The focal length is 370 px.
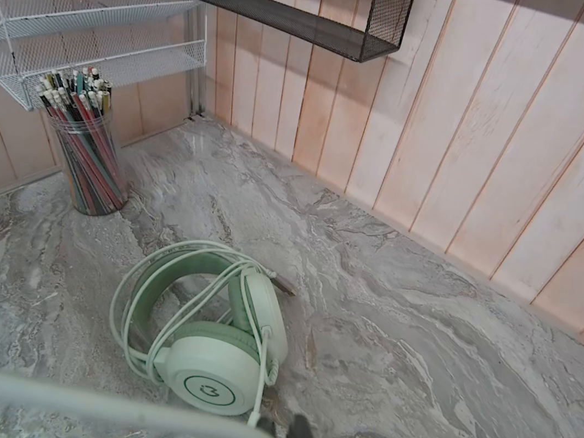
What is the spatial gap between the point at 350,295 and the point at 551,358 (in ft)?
0.897

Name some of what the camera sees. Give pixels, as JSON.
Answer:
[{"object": "thin white cable", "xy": [34, 392]}]

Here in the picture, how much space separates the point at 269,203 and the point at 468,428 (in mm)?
413

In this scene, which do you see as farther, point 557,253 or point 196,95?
point 196,95

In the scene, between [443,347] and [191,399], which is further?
[443,347]

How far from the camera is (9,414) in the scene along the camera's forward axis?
0.353 metres

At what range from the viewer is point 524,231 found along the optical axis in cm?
56.1

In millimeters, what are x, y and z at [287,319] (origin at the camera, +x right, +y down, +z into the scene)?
(-8, 124, 481)

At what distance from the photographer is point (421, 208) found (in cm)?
65.2

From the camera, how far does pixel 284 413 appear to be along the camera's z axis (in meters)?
0.395

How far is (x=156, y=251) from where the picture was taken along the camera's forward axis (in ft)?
1.748

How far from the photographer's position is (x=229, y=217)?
0.608 m

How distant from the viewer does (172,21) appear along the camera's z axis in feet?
2.394

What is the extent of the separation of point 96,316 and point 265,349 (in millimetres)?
234

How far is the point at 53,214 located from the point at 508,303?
0.701 metres

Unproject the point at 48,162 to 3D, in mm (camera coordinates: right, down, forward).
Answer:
(-472, -101, 699)

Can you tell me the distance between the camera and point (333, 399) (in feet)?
1.357

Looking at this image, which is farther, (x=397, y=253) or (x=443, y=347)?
(x=397, y=253)
